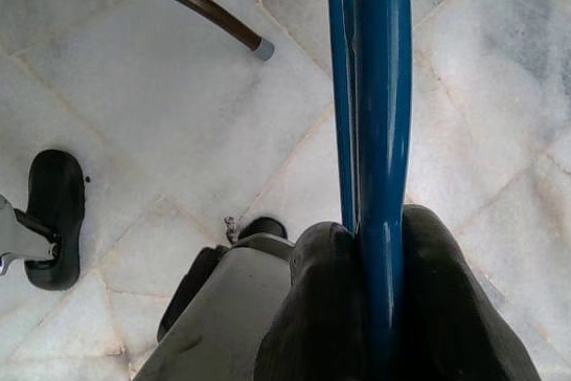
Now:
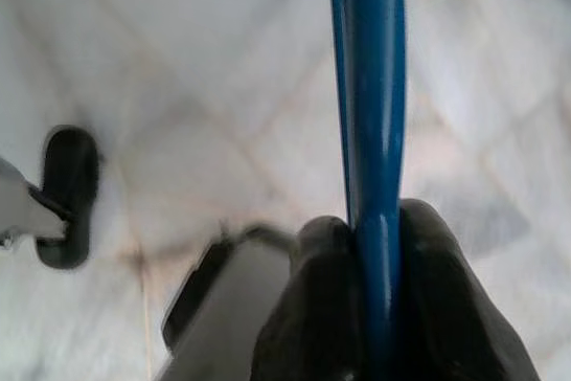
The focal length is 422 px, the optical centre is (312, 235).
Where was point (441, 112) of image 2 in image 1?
[414, 197]
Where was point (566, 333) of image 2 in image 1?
out of view
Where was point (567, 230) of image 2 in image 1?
[542, 301]
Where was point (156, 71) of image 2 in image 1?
[129, 177]
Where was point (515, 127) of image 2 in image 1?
[487, 205]
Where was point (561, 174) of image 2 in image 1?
[534, 248]
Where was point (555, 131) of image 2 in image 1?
[528, 206]
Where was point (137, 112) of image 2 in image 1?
[113, 218]
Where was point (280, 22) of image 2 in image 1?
[250, 120]
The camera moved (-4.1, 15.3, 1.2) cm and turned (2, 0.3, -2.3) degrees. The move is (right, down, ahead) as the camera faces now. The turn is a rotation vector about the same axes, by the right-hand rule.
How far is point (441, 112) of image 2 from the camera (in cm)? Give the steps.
In image 1: (414, 197)
Lens distortion: small
Corrected for the turn = (414, 197) rotated by (-2, -0.3, 2.3) degrees = (413, 216)
Disparity in y = 216 - 112 = 104 px
Pixels from centre = 216 - 235 = -19 px
Depth = (focal length · move down - pixels from centre · move ahead) / disparity = (422 · 15.3 - (-19) · 1.2) / 104 = (6456.6 - (-22.8)) / 104 = 6479.4 / 104 = 62.3 cm
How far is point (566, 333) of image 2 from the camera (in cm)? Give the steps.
In image 1: out of view, so can't triangulate
Depth ≈ 66.8 cm
